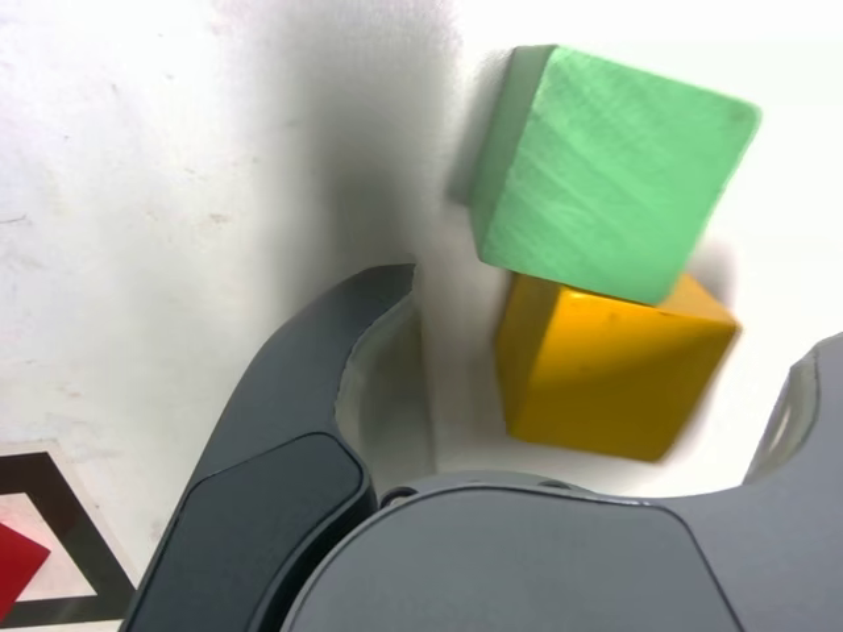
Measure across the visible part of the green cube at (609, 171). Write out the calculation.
Actual size ≈ 4.1 cm
Endpoints: (575, 286), (640, 70)
Size in the image = √((640 − 575)² + (286 − 70)²) = 226 px
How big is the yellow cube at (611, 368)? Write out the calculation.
Actual size ≈ 5.2 cm
Endpoints: (498, 368), (715, 368)
Size in the image = 715 − 498 = 217 px
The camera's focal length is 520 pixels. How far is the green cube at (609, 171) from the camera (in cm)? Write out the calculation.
Distance = focal length × actual size / size in the image = 520 × 4.1 / 226 = 9.4 cm
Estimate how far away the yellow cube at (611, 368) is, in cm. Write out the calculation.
Distance = focal length × actual size / size in the image = 520 × 5.2 / 217 = 12.5 cm
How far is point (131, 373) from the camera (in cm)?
16.5
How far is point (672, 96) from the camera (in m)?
0.089
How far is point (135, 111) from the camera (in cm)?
12.7
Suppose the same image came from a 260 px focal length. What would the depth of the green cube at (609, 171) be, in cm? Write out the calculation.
Distance = focal length × actual size / size in the image = 260 × 4.1 / 226 = 4.7 cm
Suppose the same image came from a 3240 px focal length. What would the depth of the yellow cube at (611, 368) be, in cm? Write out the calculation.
Distance = focal length × actual size / size in the image = 3240 × 5.2 / 217 = 77.6 cm
